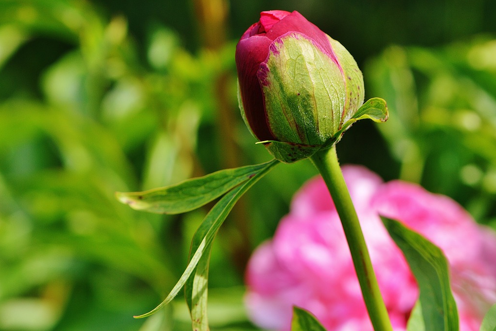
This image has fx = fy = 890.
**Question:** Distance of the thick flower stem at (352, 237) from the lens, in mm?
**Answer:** 255 mm or so.

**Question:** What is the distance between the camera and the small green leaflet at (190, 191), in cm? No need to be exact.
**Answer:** I'd say 26 cm.

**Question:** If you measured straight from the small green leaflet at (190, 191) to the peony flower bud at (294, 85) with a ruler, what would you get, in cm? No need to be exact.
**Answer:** approx 5 cm

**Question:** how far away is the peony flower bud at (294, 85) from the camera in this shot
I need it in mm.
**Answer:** The depth is 250 mm.

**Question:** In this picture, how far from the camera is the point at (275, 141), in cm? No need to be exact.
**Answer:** Around 25 cm.

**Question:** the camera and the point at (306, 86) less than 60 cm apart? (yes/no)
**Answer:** Yes.

